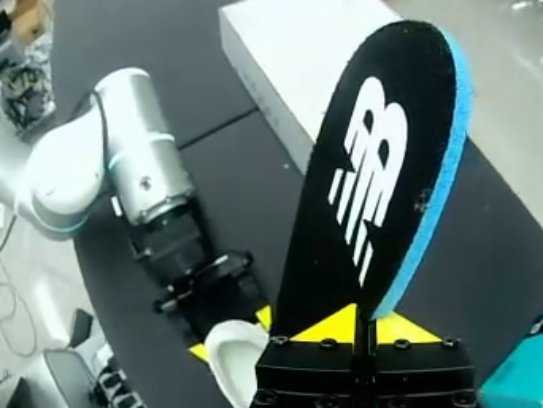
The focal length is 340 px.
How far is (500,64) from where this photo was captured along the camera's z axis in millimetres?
1642

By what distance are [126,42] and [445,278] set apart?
0.80m

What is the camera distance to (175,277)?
0.38 m

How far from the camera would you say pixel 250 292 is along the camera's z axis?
0.43 metres

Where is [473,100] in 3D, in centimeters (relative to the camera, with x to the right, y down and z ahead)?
(107.6, -57.1, 152.6)

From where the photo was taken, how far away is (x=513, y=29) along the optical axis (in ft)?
5.88

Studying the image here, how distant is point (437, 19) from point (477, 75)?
0.53 meters

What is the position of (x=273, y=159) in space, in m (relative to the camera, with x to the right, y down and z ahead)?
(0.003, -0.070, 0.533)

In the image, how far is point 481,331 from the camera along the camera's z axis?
41.2 cm

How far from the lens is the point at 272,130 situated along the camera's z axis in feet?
1.81

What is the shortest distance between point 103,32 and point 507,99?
1.98m

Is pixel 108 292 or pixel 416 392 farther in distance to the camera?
pixel 108 292

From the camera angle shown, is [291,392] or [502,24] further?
[502,24]

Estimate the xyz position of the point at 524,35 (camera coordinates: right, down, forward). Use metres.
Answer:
(1.834, -1.310, 1.775)

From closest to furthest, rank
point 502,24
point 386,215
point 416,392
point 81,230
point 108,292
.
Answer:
1. point 416,392
2. point 386,215
3. point 108,292
4. point 81,230
5. point 502,24

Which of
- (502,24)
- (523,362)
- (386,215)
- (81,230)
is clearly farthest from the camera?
(502,24)

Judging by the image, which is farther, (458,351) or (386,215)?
(386,215)

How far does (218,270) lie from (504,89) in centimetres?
197.7

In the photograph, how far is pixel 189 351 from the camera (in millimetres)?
431

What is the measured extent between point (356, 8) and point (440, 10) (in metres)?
1.90

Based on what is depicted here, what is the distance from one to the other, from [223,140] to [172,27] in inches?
13.58

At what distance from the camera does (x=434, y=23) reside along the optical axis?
1.78 metres

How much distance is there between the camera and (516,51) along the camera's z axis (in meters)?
1.70
